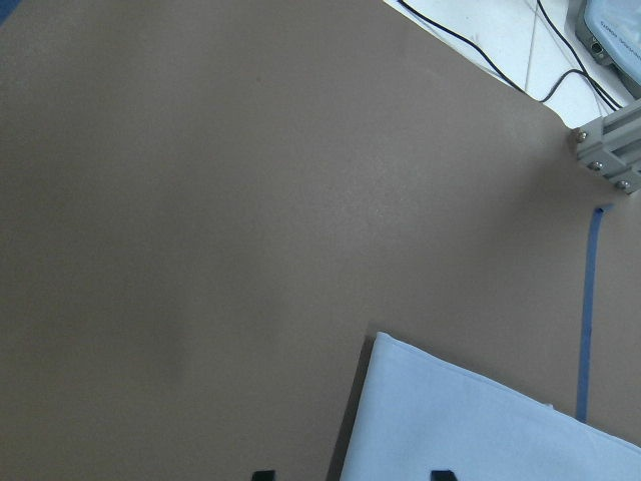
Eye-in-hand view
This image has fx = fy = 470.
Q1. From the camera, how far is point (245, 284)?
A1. 0.232 m

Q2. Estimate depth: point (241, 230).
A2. 0.239 m

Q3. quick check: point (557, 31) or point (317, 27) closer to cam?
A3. point (317, 27)

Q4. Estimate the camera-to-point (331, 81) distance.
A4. 0.290 m

